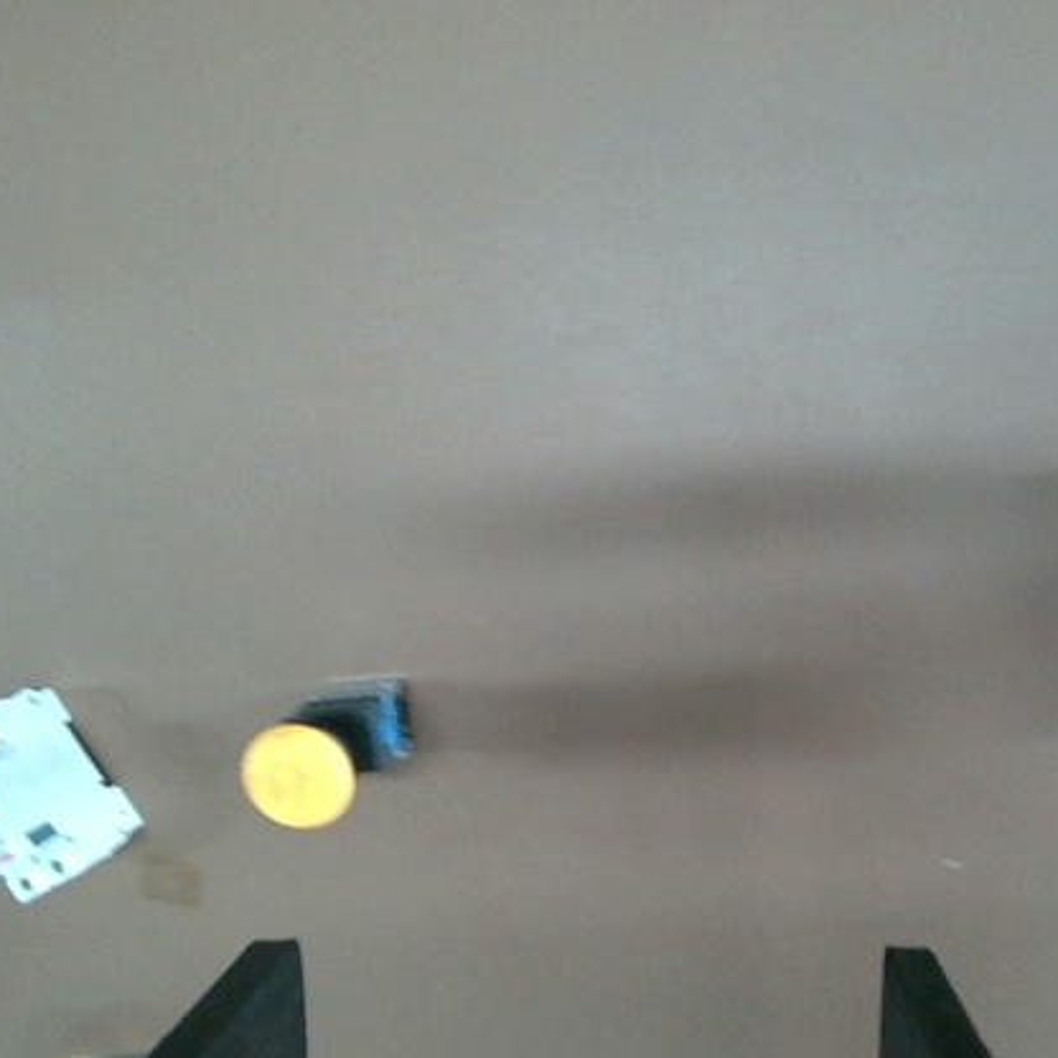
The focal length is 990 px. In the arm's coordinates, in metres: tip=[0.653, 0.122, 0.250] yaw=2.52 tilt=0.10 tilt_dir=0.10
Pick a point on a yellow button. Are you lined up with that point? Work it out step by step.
Yellow button: at (303, 776)
Spot straight below the gripper: (679, 649)
Offset right in the image ≈ -0.130 m
Offset up in the image ≈ -0.029 m
Image right, in the arm's axes = (cos(yaw), sin(yaw)) = (cos(2.52), sin(2.52)) = (-0.813, 0.582)
Image up, in the arm's axes = (-sin(yaw), cos(yaw)) = (-0.582, -0.813)
Move = offset right * image right + offset up * image up = -0.130 * (-0.813, 0.582) + (-0.029) * (-0.582, -0.813) = (0.123, -0.052) m
New position = tip + move = (0.653, 0.122) + (0.123, -0.052) = (0.776, 0.070) m
Length of the move = sqrt(0.123^2 + (-0.052)^2) = 0.134 m
Lined up (within 0.02 m)? 0.134 >= 0.02, so no
